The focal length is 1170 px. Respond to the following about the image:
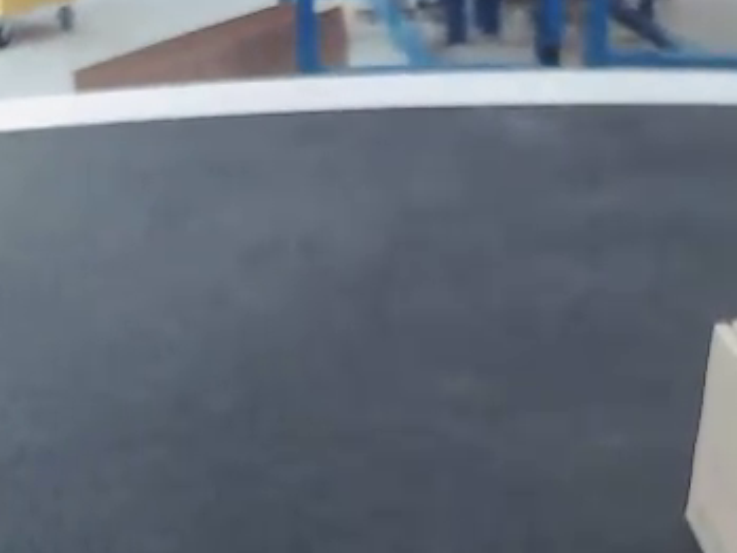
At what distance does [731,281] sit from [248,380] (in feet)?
0.98

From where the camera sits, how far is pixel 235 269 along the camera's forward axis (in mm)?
673

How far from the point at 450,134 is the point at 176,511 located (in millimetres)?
524

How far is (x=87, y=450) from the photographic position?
0.50 m

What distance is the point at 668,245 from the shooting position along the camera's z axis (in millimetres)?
710

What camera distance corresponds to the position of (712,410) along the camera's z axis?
0.41 meters

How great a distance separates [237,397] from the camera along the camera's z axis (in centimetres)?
53.9

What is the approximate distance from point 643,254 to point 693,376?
0.508 feet

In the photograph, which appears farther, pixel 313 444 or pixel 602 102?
pixel 602 102

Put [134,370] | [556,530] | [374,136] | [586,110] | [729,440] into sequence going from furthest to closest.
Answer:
[586,110] → [374,136] → [134,370] → [556,530] → [729,440]

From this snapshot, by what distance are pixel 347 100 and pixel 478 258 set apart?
35.0cm

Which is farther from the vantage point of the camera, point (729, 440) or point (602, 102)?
point (602, 102)

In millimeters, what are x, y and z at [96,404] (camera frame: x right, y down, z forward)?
(-127, 59, 533)

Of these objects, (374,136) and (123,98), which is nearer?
(374,136)

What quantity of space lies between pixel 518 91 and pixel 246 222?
38.3 centimetres

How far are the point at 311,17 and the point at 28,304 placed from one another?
8.651 feet

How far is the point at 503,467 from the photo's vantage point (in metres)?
0.49

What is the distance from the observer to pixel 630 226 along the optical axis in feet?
2.42

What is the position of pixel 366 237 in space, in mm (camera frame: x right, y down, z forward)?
(-1, -24, 717)

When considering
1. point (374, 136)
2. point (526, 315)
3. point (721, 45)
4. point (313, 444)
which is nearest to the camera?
point (313, 444)

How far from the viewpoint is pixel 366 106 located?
982 mm

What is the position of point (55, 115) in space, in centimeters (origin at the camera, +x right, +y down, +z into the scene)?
(-27.1, -14.3, 98.0)

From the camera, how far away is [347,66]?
3527 millimetres
